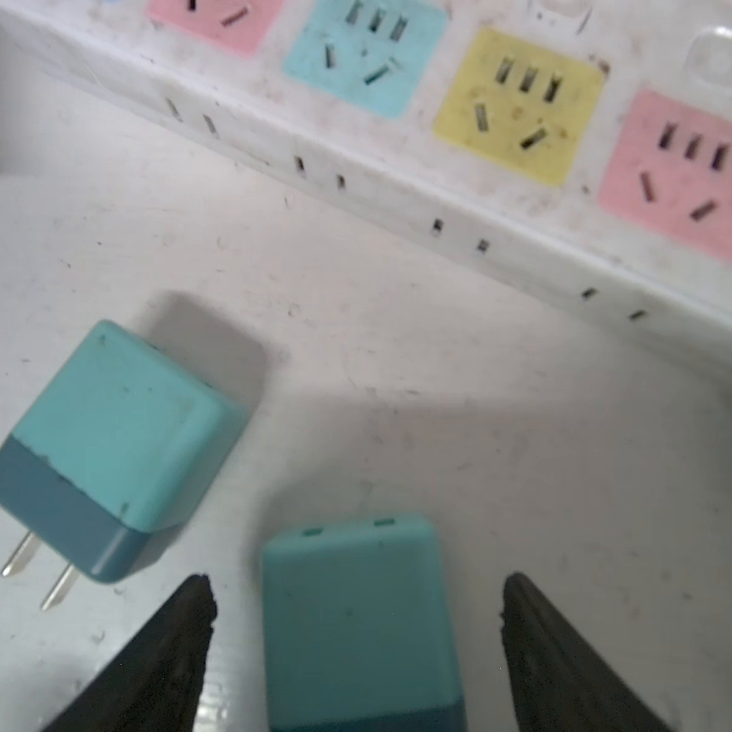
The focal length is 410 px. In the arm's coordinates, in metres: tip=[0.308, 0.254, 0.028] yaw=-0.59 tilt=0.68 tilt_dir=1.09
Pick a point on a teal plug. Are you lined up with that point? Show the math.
Teal plug: pixel (360, 632)
Where the gripper would land, going straight down: (352, 594)
Offset right in the image ≈ 0.002 m
Offset up in the image ≈ -0.005 m
Image right, in the arm's axes = (cos(yaw), sin(yaw)) = (cos(-0.59), sin(-0.59)) = (0.831, -0.556)
Image up, in the arm's axes = (-sin(yaw), cos(yaw)) = (0.556, 0.831)
Move = offset right × image right + offset up × image up = 0.002 × (0.831, -0.556) + (-0.005) × (0.556, 0.831) = (-0.001, -0.005) m
Goal = tip + move = (0.308, 0.254) + (-0.001, -0.005) = (0.307, 0.249) m
Distance to move = √((-0.001)² + (-0.005)²) = 0.005 m
Lined up (within 0.02 m)? 0.005 < 0.02, so yes
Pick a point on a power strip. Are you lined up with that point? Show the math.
Power strip: pixel (592, 83)
Where the gripper would land, going straight down: (352, 594)
Offset right in the image ≈ 0.061 m
Offset up in the image ≈ 0.114 m
Image right, in the arm's axes = (cos(yaw), sin(yaw)) = (cos(-0.59), sin(-0.59)) = (0.831, -0.556)
Image up, in the arm's axes = (-sin(yaw), cos(yaw)) = (0.556, 0.831)
Move = offset right × image right + offset up × image up = 0.061 × (0.831, -0.556) + 0.114 × (0.556, 0.831) = (0.114, 0.061) m
Goal = tip + move = (0.308, 0.254) + (0.114, 0.061) = (0.422, 0.315) m
Distance to move = √(0.114² + 0.061²) = 0.129 m
Lined up (within 0.02 m)? 0.129 ≥ 0.02, so no
